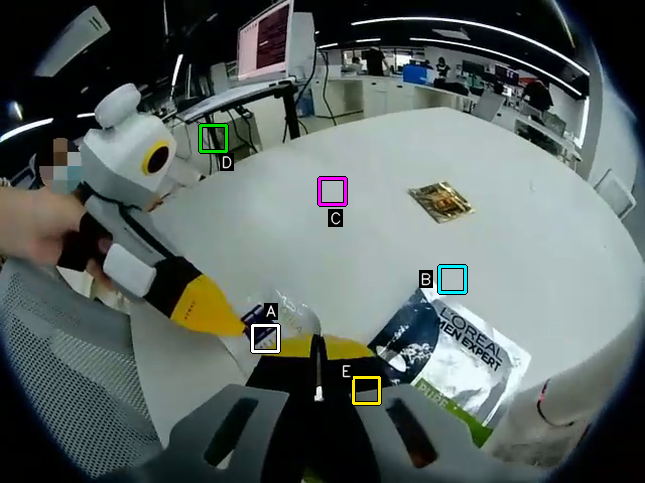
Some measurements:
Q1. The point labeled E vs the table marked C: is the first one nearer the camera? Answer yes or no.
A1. yes

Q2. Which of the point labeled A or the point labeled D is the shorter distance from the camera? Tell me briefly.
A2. Should be the point labeled A.

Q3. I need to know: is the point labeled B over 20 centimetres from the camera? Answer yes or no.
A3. no

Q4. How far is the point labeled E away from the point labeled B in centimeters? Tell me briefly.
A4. About 13.2 centimetres, straight-line.

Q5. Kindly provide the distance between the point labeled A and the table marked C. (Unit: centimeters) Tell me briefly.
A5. Roughly 18.4 centimetres in a straight line.

